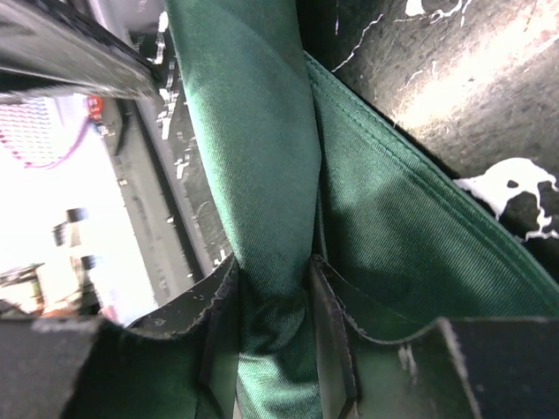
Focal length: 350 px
Question: distance from camera to the rolled green cloth seen at column 260, row 175 (meters)?
Answer: 0.122 m

Question: Taking depth into account, what's the distance between the rolled green cloth seen at column 260, row 175 and the spot at pixel column 18, row 282 (meters)?
Answer: 1.115 m

Question: What is the direct line distance between the spot at pixel column 111, row 128 and the spot at pixel column 514, row 129 (meters)?
Answer: 0.355 m

Question: From the camera, how far is the spot at pixel column 502, row 61 (meters)?
Answer: 0.084 m

Question: Which is the closer of the two, the spot at pixel column 514, row 129 or the spot at pixel column 247, row 264?
Answer: the spot at pixel column 514, row 129

